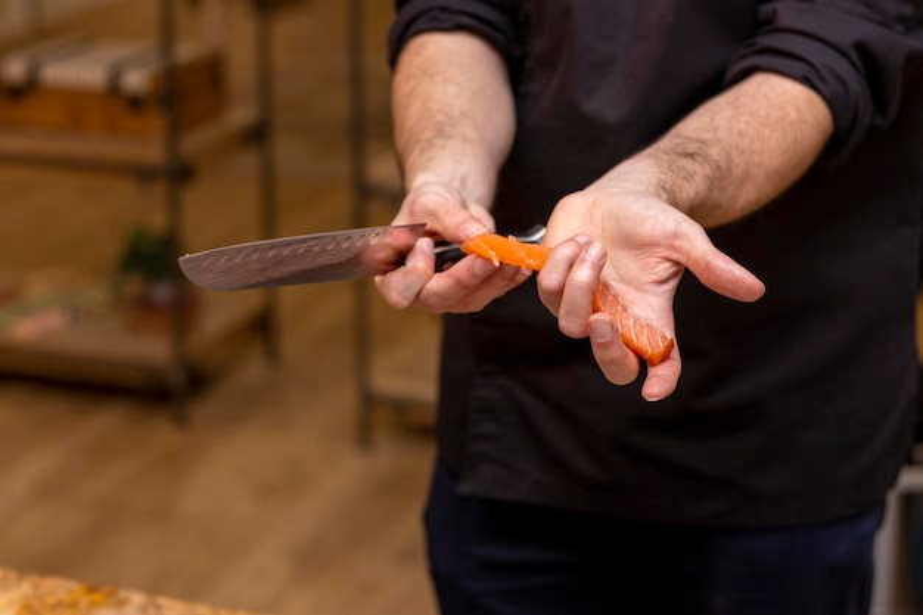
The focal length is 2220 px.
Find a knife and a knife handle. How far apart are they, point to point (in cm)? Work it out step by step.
Knife: pixel (317, 257), depth ≈ 179.3 cm
Knife handle: pixel (456, 248), depth ≈ 185.8 cm
Gap in the image plane ≈ 11.2 cm
Depth gap = 185.8 - 179.3 = 6.5 cm
Total distance = sqrt(gap in the image plane^2 + depth gap^2) = sqrt(11.2^2 + 6.5^2) = 12.9 cm
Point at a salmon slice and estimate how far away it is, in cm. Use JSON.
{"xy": [602, 295], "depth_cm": 173.2}
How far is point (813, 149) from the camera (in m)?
1.907
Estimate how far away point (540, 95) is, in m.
2.074
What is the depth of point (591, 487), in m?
2.076
